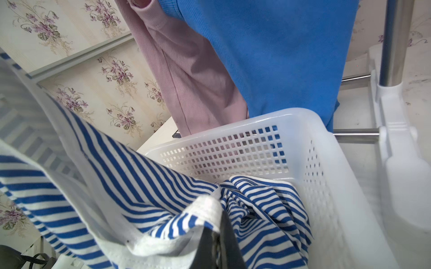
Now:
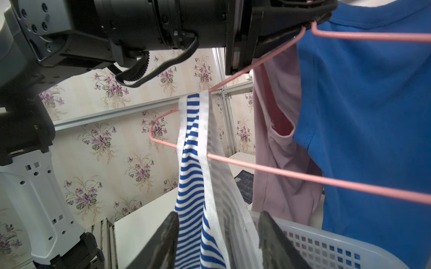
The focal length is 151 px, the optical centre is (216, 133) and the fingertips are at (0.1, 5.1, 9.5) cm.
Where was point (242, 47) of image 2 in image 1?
out of view
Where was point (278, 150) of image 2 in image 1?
[172, 49]
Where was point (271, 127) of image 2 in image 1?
[132, 5]
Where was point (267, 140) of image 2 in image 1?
[152, 38]
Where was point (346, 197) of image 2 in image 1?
[253, 72]
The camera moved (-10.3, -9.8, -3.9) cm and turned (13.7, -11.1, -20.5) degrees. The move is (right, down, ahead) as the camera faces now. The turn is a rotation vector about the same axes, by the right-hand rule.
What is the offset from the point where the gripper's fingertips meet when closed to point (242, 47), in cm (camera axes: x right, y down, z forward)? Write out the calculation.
Match in image 1: out of view, so can't triangulate
Estimated depth ≈ 14.4 cm
Right of the camera ≈ 2.4 cm
Down from the camera ≈ -7.6 cm
From the fingertips = (right, down, depth) − fingertips = (2.4, -7.6, 14.4) − (0.1, 5.1, 9.5) = (2.3, -12.7, 4.9) cm
Between the fingers? no
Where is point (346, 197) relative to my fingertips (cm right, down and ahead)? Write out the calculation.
Match in image 1: (253, 72)
Lens distortion: small, but non-square pixels can throw off triangulation
Estimated depth ≈ 24.5 cm
Right of the camera ≈ 21.0 cm
Down from the camera ≈ 9.7 cm
From the fingertips = (right, down, depth) − fingertips = (21.0, 9.7, 24.5) − (0.1, 5.1, 9.5) = (20.9, 4.6, 15.0) cm
Between the fingers? no
